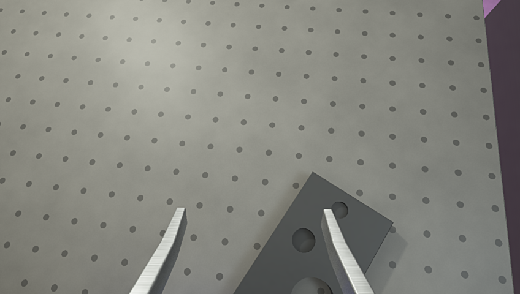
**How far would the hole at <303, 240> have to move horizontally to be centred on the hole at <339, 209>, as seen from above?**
Around 3.9 centimetres.

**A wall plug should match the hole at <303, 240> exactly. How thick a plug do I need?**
Around 1.9 centimetres.

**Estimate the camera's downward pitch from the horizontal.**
Around 72 deg.

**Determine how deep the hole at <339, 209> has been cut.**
Around 0.4 centimetres.

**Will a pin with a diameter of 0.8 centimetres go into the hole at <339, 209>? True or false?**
True.

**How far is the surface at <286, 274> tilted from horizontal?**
Around 0 deg.

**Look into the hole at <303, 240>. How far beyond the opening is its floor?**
Around 0.8 centimetres.

